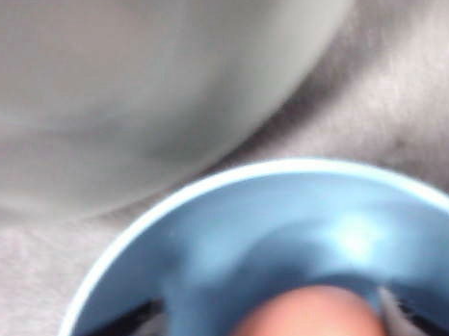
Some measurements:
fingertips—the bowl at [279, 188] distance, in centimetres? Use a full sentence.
The bowl at [279, 188] lies roughly 4.5 centimetres from the fingertips.
